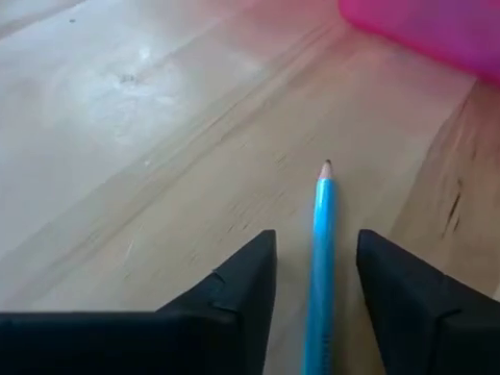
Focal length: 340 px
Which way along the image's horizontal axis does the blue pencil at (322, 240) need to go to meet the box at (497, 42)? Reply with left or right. right
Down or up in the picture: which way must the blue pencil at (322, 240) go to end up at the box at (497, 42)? up
